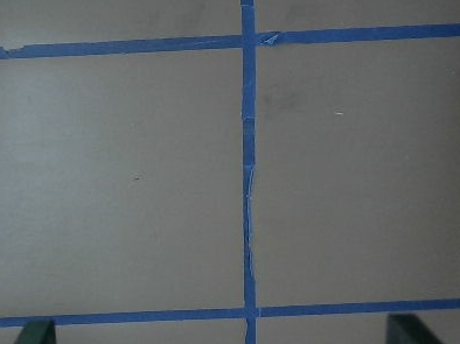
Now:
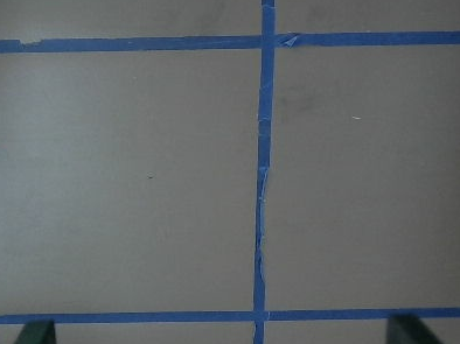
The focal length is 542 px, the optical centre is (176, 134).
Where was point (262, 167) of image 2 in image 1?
[247, 165]
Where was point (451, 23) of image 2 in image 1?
[430, 17]
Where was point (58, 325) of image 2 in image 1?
[57, 326]
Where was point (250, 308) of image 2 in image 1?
[241, 305]
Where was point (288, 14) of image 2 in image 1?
[268, 13]
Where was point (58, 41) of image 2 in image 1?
[41, 46]
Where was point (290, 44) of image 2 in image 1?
[270, 43]
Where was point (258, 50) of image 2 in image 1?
[239, 50]
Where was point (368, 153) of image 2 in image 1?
[352, 148]
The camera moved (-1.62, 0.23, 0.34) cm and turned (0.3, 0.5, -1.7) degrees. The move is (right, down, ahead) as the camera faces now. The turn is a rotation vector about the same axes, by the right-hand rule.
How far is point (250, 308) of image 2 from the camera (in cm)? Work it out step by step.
In image 1: (241, 305)
Lens distortion: small
Without the rotation = (241, 305) rotated by (-0.3, -0.5, 1.7) degrees = (231, 310)
Disparity in x = 231 - 250 = -19 px
Pixels from centre = 231 - 176 = 55 px
Depth = (focal length * move right - pixels from centre * move ahead) / disparity = (542 * (-1.62) - 55 * 0.34) / (-19) = (-878.04 - 18.7) / (-19) = -896.74 / (-19) = 47.2 cm
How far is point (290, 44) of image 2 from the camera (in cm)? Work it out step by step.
In image 1: (270, 43)
Lens distortion: small
Without the rotation = (270, 43) rotated by (-0.3, -0.5, 1.7) degrees = (268, 49)
Disparity in x = 268 - 290 = -22 px
Pixels from centre = 268 - 176 = 92 px
Depth = (focal length * move right - pixels from centre * move ahead) / disparity = (542 * (-1.62) - 92 * 0.34) / (-22) = (-878.04 - 31.28) / (-22) = -909.32 / (-22) = 41.3 cm
